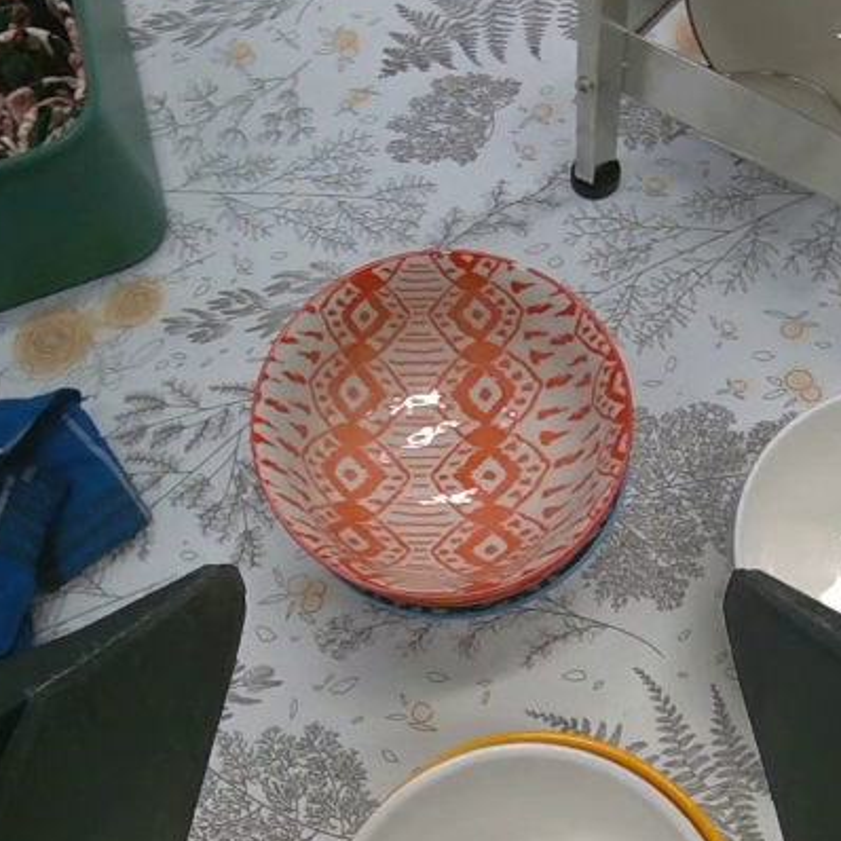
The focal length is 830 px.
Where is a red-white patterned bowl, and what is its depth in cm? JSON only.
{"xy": [444, 404], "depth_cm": 30.3}
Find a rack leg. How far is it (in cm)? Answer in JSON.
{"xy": [599, 77], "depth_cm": 32.4}
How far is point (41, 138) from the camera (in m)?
0.383
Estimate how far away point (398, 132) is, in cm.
41.3
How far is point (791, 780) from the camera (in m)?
0.119
